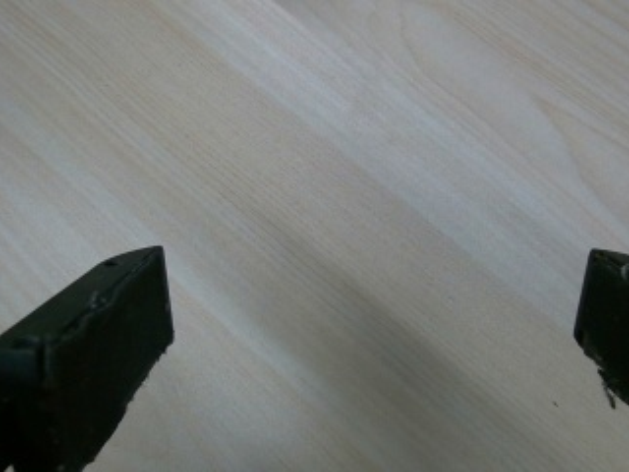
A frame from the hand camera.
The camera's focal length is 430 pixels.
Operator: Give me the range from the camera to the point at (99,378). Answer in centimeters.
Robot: approximately 7.0 cm
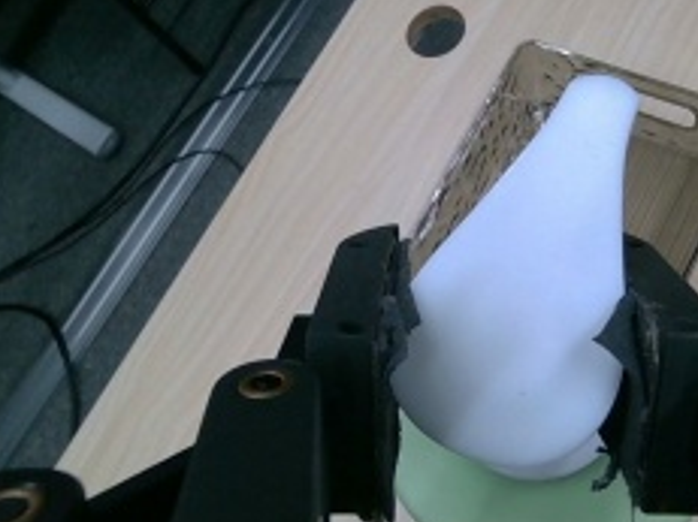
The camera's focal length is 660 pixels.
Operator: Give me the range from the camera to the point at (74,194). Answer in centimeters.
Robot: approximately 150.7 cm
